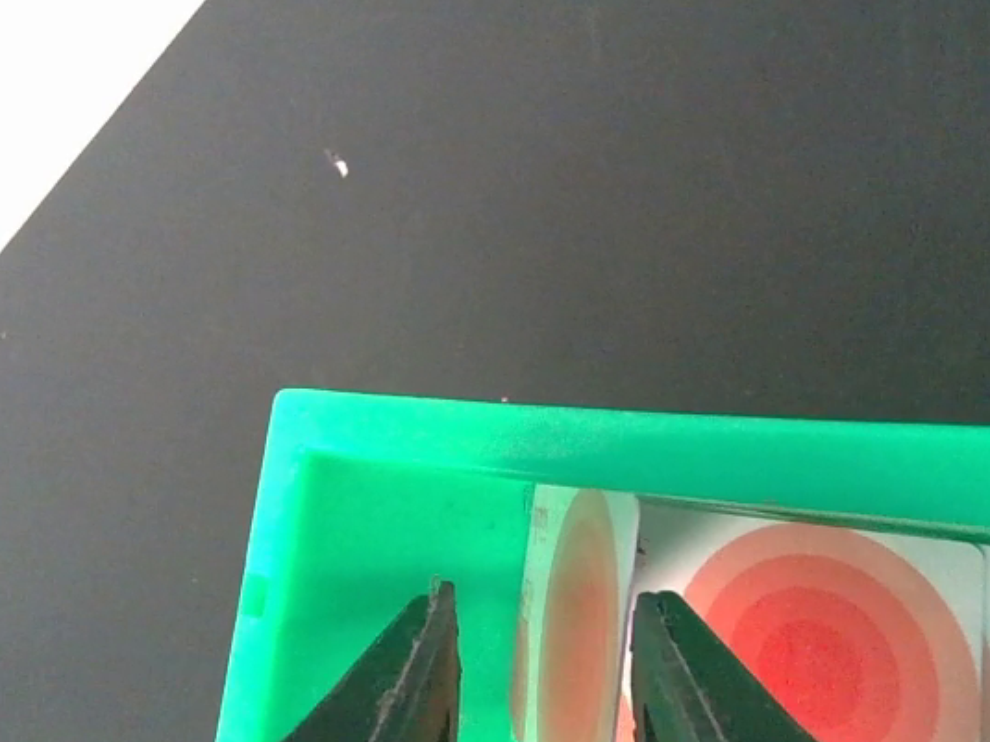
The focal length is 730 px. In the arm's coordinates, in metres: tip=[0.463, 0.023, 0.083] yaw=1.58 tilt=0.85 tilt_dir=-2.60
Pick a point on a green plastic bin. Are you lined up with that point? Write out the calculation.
Green plastic bin: pixel (389, 493)
Going straight down, the gripper lands at: (710, 605)
Offset right in the image: about -0.040 m
Offset up in the image: about 0.021 m
Image right, in the arm's axes = (cos(yaw), sin(yaw)) = (cos(1.58), sin(1.58)) = (-0.009, 1.000)
Image up, in the arm's axes = (-sin(yaw), cos(yaw)) = (-1.000, -0.009)
Move = offset right * image right + offset up * image up = -0.040 * (-0.009, 1.000) + 0.021 * (-1.000, -0.009) = (-0.021, -0.040) m
Goal = tip + move = (0.463, 0.023) + (-0.021, -0.040) = (0.442, -0.017) m
Length of the move = sqrt((-0.021)^2 + (-0.040)^2) = 0.045 m
Lined up (within 0.02 m)? 0.045 >= 0.02, so no
